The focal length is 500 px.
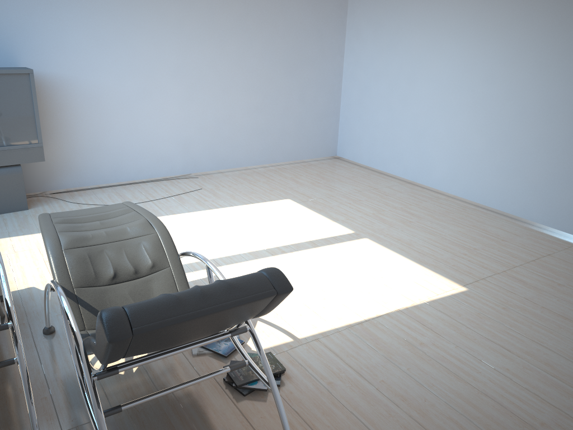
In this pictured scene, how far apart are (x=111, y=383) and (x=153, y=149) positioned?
4.08 meters

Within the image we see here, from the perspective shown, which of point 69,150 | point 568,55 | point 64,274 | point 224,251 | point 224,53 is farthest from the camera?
point 224,53

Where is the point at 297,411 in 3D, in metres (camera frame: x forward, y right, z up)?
(2.63, 0.06, -1.04)

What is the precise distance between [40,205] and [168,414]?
3767mm

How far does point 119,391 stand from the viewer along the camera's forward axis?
2723mm

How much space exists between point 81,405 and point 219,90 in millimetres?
4836

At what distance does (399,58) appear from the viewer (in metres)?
6.70

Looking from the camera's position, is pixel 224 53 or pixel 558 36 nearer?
pixel 558 36

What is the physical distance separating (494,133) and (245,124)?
3265mm

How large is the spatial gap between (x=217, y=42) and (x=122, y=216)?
385cm

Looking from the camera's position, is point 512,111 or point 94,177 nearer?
point 512,111

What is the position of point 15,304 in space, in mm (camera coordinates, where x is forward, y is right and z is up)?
(3520, -1919, -637)

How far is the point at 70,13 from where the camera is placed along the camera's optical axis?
5.40m

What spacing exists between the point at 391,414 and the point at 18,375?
2088mm

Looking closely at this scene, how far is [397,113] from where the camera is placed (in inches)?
271

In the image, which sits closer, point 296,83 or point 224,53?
point 224,53

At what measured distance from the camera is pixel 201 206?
5633 millimetres

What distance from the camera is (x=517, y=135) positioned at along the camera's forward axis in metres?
5.46

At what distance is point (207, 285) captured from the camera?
6.32 feet

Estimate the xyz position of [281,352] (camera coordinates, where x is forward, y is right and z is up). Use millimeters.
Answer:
(3112, -30, -861)

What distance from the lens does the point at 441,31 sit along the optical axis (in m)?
6.07

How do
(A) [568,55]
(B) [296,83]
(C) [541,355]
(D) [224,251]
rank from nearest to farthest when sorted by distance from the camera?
(C) [541,355] < (D) [224,251] < (A) [568,55] < (B) [296,83]

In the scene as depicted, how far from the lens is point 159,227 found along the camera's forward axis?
3.16 m
